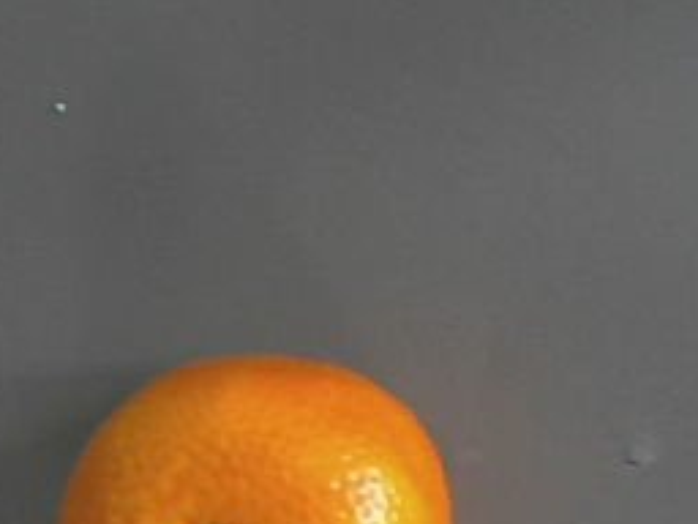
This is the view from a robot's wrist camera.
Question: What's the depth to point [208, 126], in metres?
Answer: Around 0.276 metres

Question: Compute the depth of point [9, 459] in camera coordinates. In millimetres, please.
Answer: Around 279 millimetres

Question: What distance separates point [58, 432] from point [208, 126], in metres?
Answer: Around 0.074 metres

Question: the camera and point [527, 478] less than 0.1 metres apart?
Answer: No

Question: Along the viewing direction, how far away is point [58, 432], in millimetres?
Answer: Around 278 millimetres

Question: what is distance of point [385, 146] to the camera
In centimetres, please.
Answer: Around 26.9 centimetres

